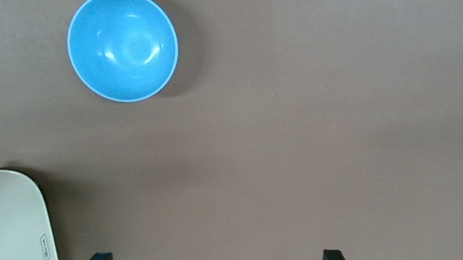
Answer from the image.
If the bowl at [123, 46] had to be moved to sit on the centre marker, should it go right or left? Right
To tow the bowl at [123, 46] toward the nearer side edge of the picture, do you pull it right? No
